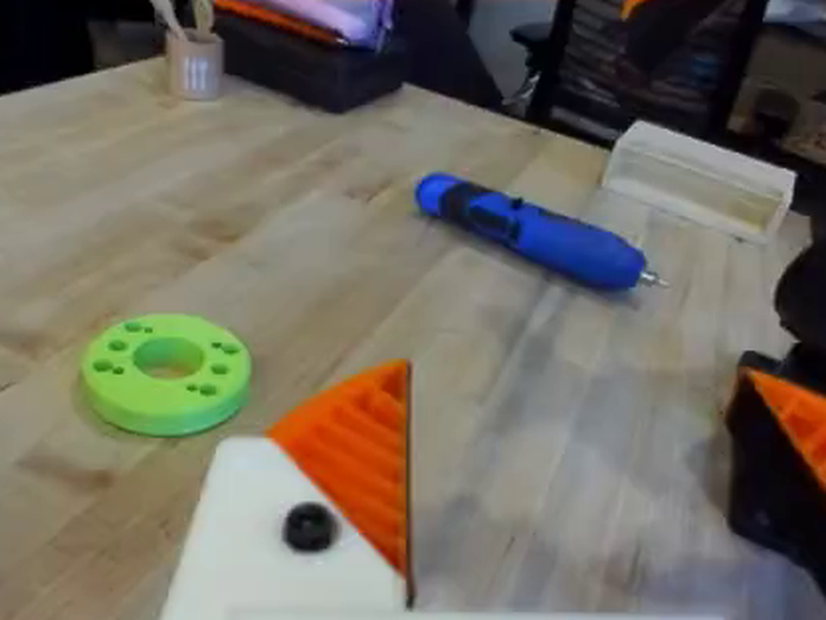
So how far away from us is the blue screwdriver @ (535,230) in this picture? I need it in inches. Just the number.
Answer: 23.8
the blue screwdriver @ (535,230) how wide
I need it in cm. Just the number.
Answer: 4.5
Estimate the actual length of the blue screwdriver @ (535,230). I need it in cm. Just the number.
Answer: 22.9
